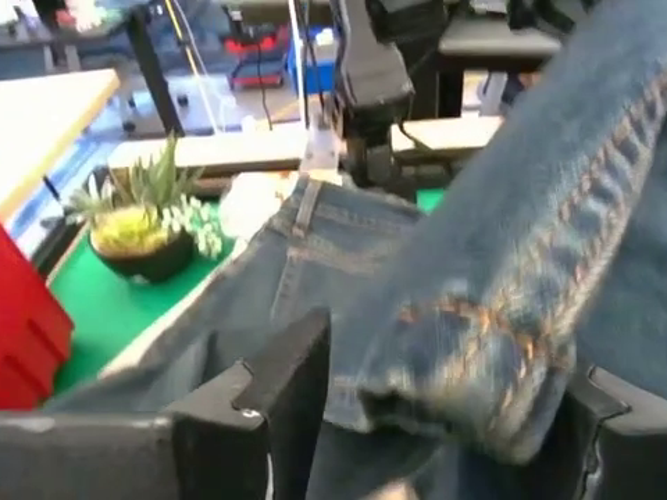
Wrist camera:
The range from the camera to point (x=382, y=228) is 46 cm.
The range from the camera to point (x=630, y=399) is 6 cm.
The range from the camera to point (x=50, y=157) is 72 cm.
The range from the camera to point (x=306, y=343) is 8 cm.
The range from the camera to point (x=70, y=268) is 52 cm.
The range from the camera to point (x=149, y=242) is 45 cm.
